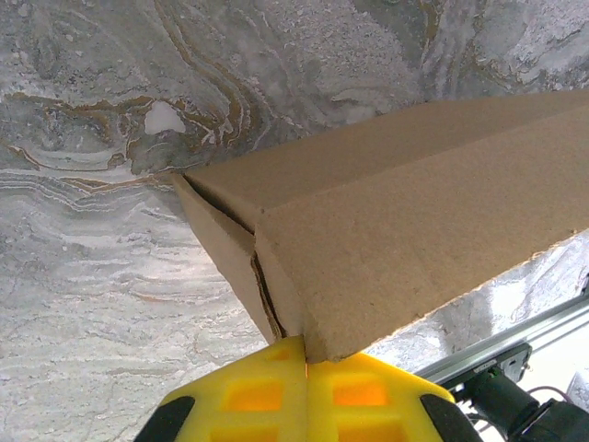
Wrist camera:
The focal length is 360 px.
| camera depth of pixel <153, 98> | 19 centimeters |
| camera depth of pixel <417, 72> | 27 centimeters |
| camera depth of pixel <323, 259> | 10 centimeters |
